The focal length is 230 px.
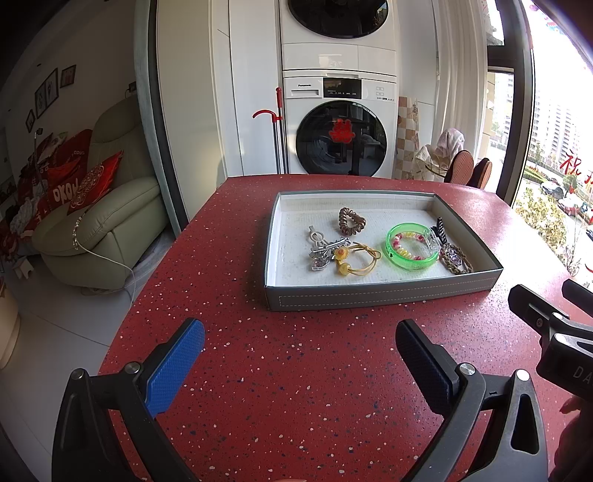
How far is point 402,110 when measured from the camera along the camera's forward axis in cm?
100.9

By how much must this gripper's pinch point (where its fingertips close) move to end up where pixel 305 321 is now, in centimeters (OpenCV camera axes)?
(0.6, 3.1, 8.6)

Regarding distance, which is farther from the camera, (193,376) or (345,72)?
(345,72)

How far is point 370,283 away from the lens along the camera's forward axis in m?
0.20

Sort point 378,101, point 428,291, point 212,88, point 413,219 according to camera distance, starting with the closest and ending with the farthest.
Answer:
1. point 428,291
2. point 413,219
3. point 212,88
4. point 378,101

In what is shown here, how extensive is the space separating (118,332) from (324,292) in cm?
24.5

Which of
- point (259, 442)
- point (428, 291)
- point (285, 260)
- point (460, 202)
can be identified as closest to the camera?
point (259, 442)

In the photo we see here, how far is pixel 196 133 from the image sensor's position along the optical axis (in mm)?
813

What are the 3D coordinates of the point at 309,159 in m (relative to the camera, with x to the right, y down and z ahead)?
(0.055, -0.511, 1.175)

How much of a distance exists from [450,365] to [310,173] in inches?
49.74

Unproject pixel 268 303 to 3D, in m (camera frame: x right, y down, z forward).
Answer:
(-0.030, 0.049, 0.221)

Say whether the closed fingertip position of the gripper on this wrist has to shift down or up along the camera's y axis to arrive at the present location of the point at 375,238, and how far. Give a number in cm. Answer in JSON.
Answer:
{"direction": "up", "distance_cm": 5.6}

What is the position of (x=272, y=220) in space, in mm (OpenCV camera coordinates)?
(-34, -44, 296)

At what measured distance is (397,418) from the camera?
13.3 centimetres

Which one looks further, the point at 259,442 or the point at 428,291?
the point at 428,291

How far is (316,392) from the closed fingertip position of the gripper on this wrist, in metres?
0.08

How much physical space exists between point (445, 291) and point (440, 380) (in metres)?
0.19

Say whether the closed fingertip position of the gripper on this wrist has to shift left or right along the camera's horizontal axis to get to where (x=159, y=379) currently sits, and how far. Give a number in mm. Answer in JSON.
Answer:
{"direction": "left", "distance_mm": 49}

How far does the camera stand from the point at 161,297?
24.6cm

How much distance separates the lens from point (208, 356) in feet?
0.61

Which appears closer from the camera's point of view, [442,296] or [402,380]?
[402,380]

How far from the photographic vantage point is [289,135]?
109.2 centimetres

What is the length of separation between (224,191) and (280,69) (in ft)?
2.86

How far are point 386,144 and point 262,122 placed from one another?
0.68m

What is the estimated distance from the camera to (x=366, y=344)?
19.2cm

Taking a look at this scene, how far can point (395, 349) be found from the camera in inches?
7.24

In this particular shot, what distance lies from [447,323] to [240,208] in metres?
0.38
